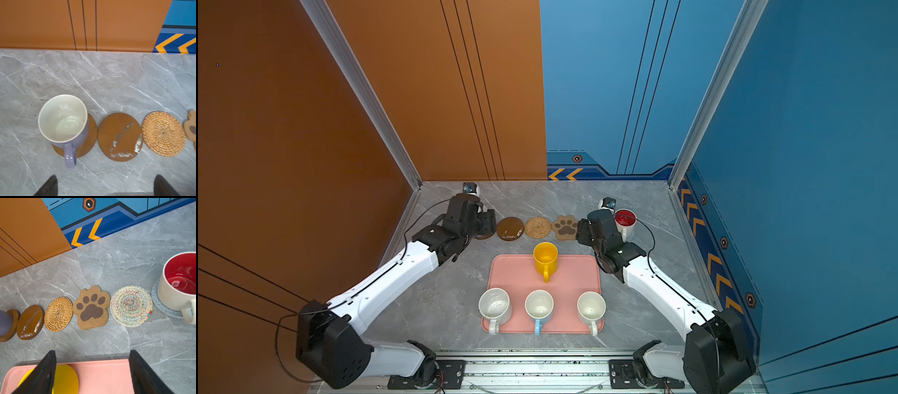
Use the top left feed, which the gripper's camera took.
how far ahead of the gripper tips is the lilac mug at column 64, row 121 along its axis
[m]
0.216 m more.

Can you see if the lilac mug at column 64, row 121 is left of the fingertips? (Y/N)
Y.

